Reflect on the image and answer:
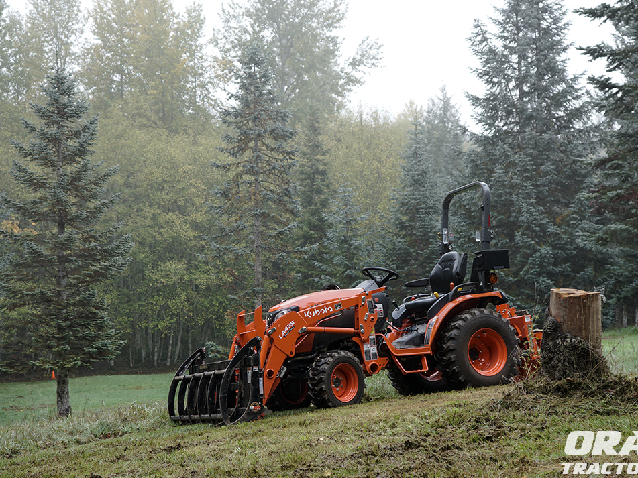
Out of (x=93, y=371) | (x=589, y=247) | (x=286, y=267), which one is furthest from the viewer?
(x=93, y=371)

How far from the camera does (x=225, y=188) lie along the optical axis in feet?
85.7

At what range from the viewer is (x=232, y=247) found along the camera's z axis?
1014 inches

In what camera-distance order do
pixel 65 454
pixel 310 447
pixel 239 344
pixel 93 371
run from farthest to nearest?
pixel 93 371 > pixel 239 344 > pixel 65 454 > pixel 310 447

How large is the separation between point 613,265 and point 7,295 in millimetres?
23619

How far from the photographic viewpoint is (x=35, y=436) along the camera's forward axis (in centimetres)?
743

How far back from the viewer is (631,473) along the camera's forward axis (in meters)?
3.24

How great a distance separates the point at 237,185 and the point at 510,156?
39.8ft

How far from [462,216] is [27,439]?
2410 cm

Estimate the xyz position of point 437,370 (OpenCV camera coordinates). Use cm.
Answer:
(161, 179, 827)

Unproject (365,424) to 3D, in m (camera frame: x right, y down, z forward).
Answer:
(0.42, 1.69, 5.53)

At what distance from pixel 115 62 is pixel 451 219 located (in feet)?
76.8

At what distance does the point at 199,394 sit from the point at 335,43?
121 ft

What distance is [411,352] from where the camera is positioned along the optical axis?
7.83 m

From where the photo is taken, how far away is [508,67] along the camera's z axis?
92.7 feet

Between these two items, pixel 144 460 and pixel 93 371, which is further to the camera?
pixel 93 371

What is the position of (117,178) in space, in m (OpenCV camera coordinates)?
(-11.76, -3.53, 35.30)

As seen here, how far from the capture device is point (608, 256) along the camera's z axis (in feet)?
87.3

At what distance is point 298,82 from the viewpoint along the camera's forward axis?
40615 millimetres

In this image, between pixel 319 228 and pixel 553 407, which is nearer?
pixel 553 407

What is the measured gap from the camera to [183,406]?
7.58 m

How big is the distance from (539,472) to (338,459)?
54.7 inches
